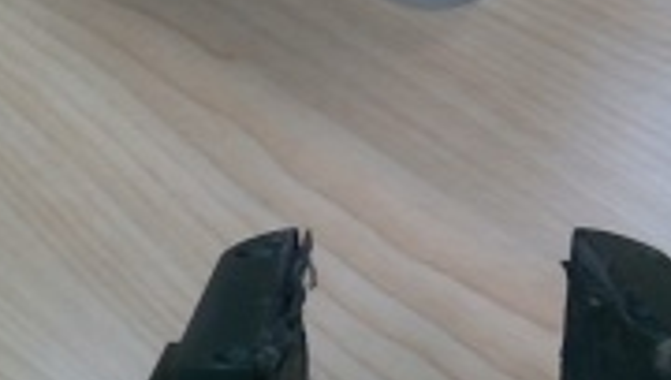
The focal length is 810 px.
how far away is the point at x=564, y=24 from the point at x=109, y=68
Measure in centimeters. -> 14.4
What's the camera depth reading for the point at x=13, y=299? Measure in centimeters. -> 26.4
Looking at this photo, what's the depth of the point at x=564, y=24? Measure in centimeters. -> 21.1
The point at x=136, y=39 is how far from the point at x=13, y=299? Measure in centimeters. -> 9.3
